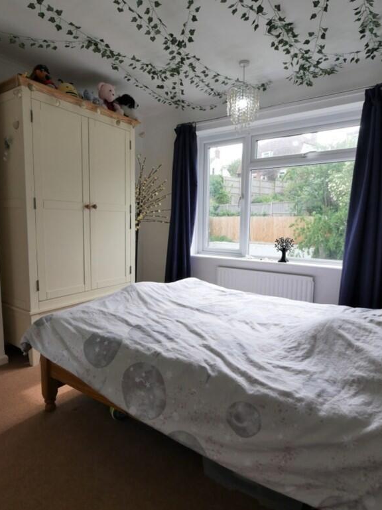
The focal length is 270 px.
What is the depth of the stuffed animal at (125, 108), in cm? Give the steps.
Edges: (121, 94), (136, 120)
True size ≈ 28.2 cm
Size in the image = √((136 − 121)² + (120 − 94)²) = 30 px
Depth = focal length × true size / size in the image = 270 × 28.2 / 30 = 253.8 cm
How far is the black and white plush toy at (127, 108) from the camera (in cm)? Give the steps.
Edges: (121, 94), (136, 120)
True size ≈ 28.2 cm
Size in the image = √((136 − 121)² + (120 − 94)²) = 30 px
Depth = focal length × true size / size in the image = 270 × 28.2 / 30 = 253.8 cm
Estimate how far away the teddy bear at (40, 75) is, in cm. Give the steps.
Edges: (28, 76), (55, 86)
True size ≈ 20.4 cm
Size in the image = √((55 − 28)² + (86 − 76)²) = 29 px
Depth = focal length × true size / size in the image = 270 × 20.4 / 29 = 189.9 cm
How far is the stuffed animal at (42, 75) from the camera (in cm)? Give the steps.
Edges: (28, 76), (55, 86)
True size ≈ 20.3 cm
Size in the image = √((55 − 28)² + (86 − 76)²) = 29 px
Depth = focal length × true size / size in the image = 270 × 20.3 / 29 = 189.0 cm
